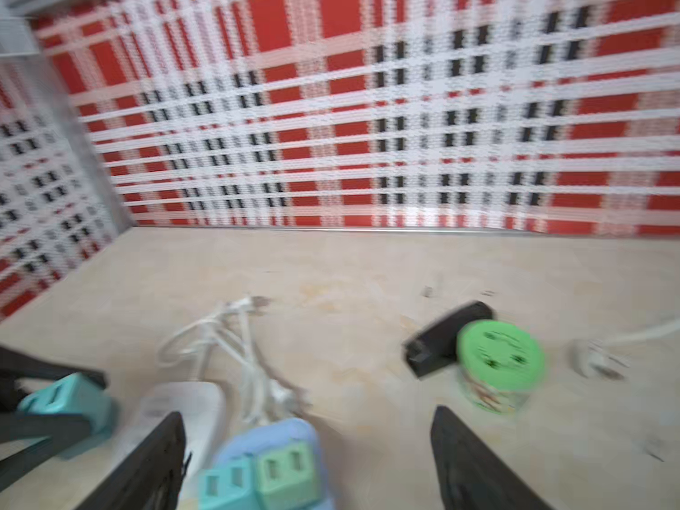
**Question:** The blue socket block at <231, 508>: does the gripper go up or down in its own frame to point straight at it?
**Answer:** Down

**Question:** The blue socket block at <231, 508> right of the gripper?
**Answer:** Nope

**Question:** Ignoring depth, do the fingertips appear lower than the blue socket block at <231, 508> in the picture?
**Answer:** Nope

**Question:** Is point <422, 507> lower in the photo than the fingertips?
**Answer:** Yep

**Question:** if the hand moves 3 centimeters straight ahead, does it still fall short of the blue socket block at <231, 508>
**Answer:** Yep

